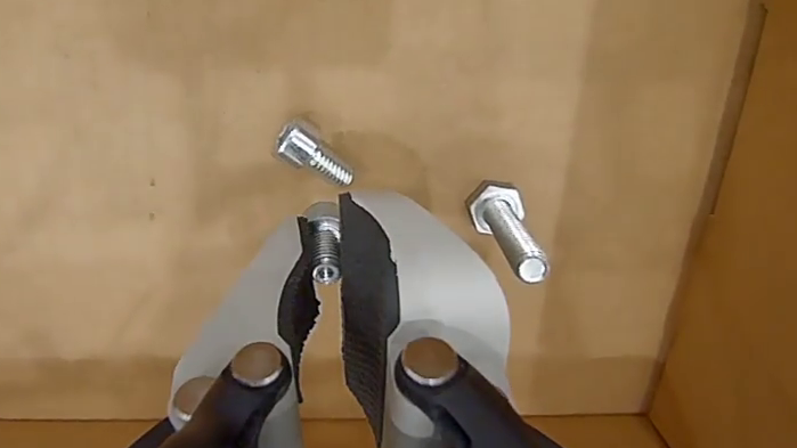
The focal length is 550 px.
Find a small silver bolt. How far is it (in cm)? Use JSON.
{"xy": [298, 144], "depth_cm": 13.3}
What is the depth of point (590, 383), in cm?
17.7
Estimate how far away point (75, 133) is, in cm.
14.3
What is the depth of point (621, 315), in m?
0.166
